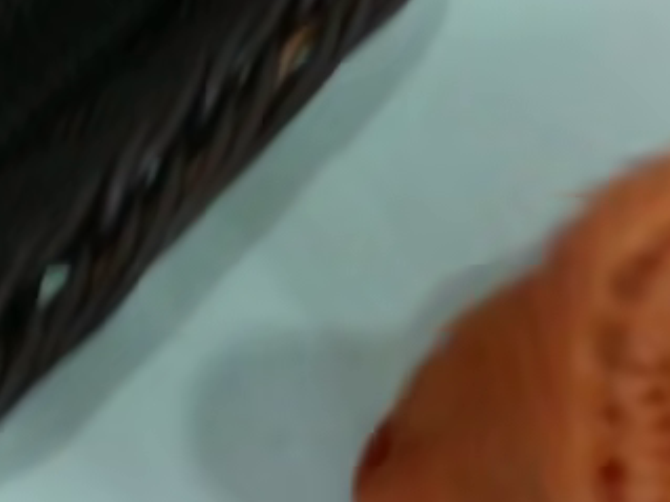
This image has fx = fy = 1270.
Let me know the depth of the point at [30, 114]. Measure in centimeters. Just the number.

26.6

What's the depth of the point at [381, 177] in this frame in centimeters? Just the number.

30.7

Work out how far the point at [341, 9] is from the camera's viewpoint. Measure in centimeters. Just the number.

19.6

